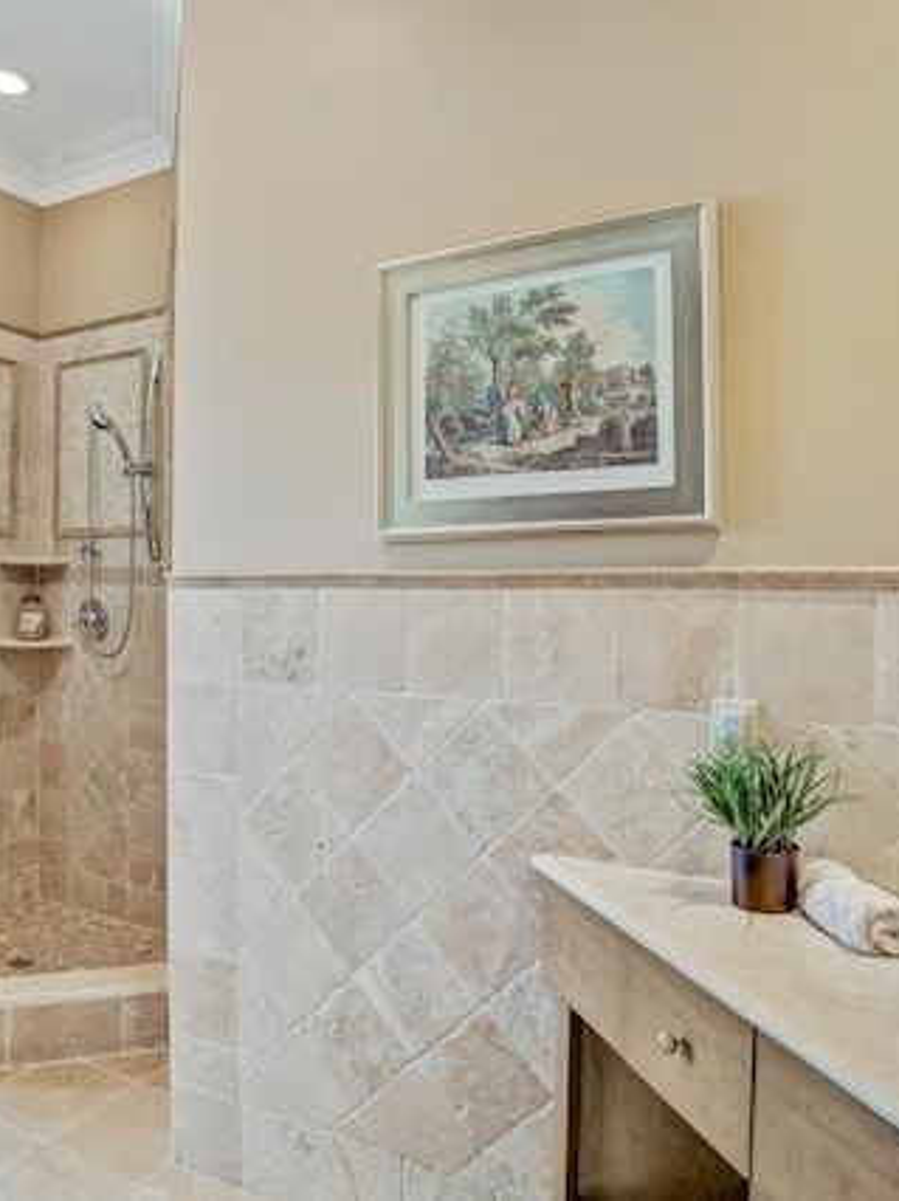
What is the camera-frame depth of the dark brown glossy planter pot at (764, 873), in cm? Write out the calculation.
Opposite edges: (765, 846), (765, 914)
Actual size across the view ≈ 10.1 cm
Size in the image = 914 - 846 = 68 px
Focal length ≈ 880 px
Distance = focal length * actual size / size in the image = 880 * 10.1 / 68 = 130.7 cm
